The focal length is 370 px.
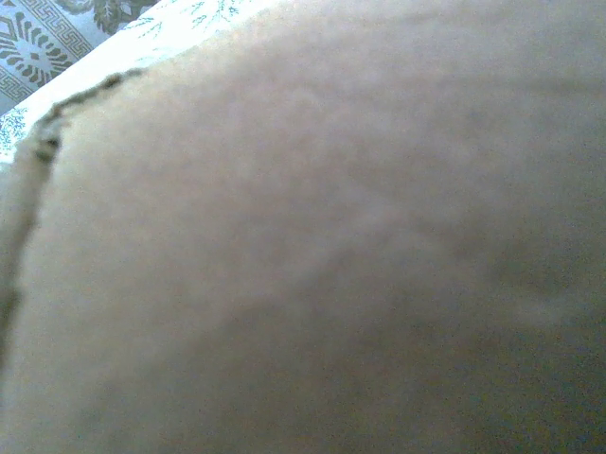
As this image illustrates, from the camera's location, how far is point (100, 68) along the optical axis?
0.25m

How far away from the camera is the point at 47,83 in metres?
0.25

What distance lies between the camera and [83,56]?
0.27m

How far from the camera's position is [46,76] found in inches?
10.33

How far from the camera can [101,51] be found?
0.827 ft
